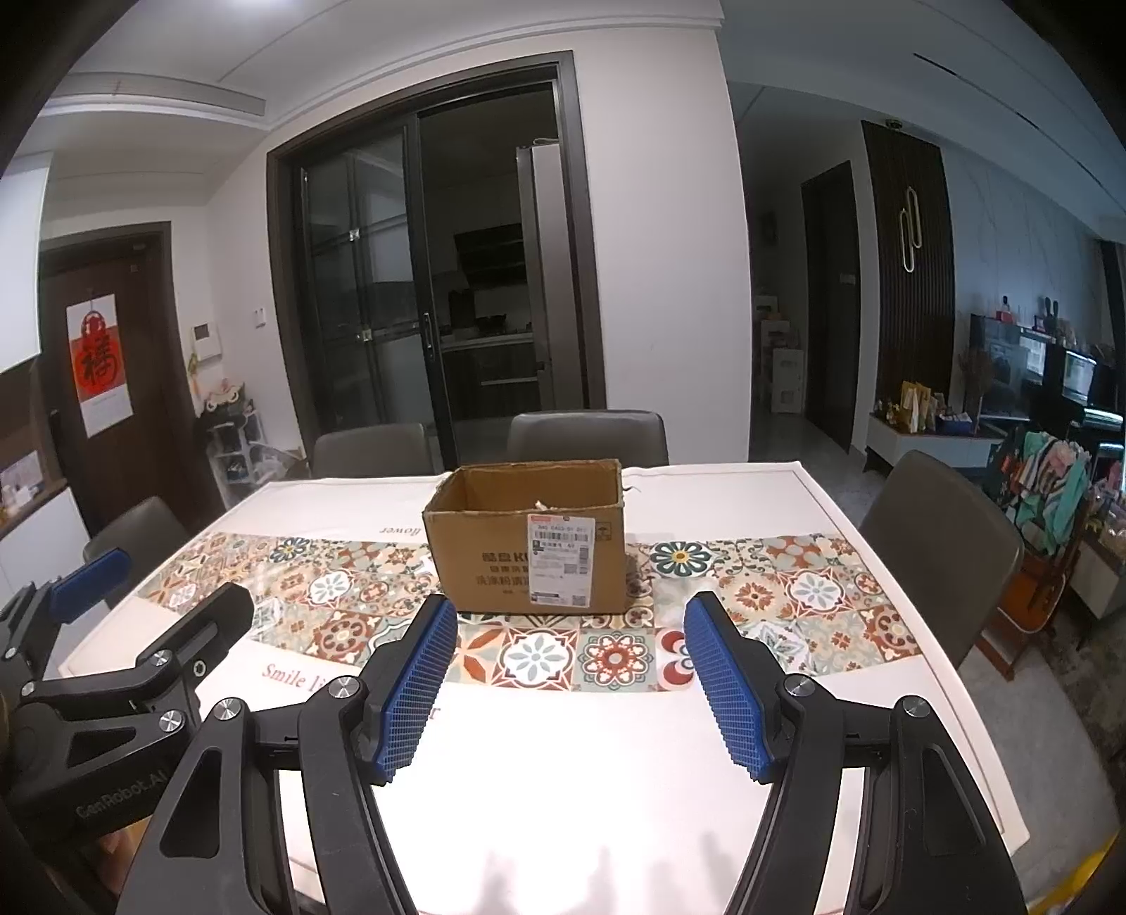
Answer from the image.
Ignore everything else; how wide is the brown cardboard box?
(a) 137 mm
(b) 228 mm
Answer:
(b)
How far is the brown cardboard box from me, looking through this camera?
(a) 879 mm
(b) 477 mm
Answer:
(b)
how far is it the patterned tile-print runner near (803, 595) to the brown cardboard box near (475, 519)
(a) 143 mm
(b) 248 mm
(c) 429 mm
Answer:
(c)
